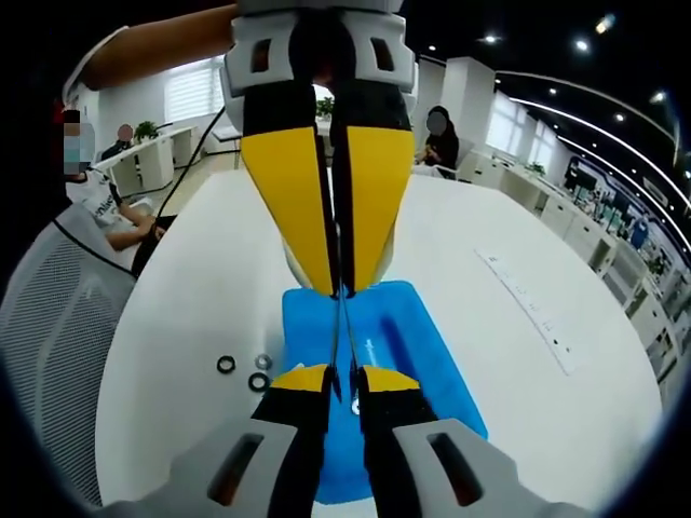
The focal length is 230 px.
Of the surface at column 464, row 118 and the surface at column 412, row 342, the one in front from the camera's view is the surface at column 412, row 342.
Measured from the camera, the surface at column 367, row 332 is 22.5 centimeters away.
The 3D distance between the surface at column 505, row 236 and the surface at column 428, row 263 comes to 30.5 centimeters.
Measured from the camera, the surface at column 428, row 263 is 33.6 centimeters away.
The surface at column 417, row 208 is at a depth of 49.4 centimeters.
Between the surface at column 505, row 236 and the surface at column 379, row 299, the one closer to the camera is the surface at column 379, row 299.
